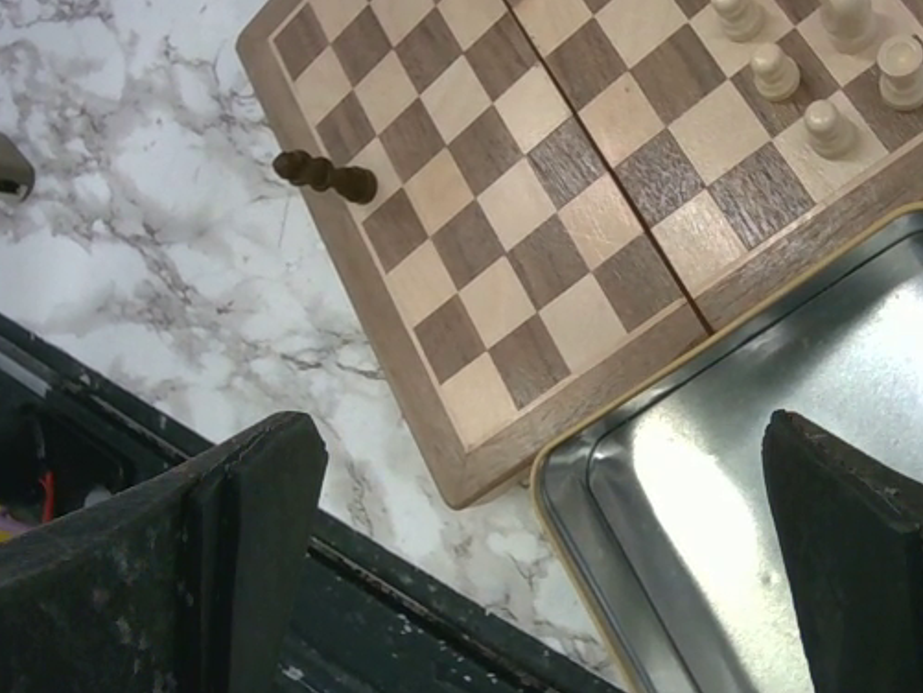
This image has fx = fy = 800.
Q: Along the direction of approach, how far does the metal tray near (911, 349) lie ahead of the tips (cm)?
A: 9.9 centimeters
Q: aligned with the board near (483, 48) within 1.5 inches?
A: no
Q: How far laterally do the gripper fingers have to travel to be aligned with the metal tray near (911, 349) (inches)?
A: right: 5.2 inches
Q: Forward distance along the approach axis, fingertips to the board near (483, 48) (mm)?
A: 246 millimeters
